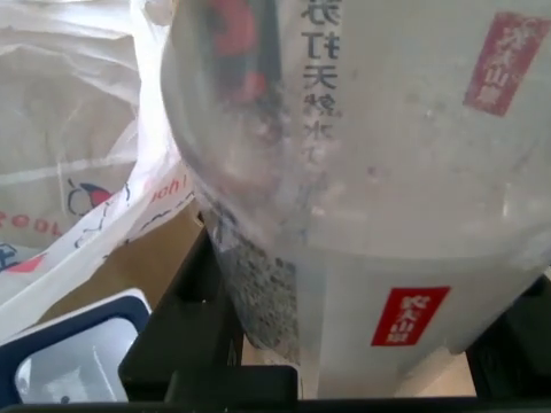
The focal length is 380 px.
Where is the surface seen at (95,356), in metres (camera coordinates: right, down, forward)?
(-0.127, 0.107, 0.277)

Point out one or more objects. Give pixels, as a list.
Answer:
- bottle (403,172)

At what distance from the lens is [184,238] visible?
1.324 ft

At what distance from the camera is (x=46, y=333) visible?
0.266 metres

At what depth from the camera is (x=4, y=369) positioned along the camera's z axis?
24.3 cm

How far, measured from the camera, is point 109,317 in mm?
295

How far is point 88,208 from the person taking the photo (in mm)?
356

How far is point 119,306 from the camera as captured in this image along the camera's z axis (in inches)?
11.95

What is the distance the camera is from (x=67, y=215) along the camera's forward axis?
34.1 centimetres

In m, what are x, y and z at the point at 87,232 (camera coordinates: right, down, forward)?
(-0.131, 0.018, 0.274)

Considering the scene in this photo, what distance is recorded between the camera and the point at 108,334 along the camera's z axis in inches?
11.38
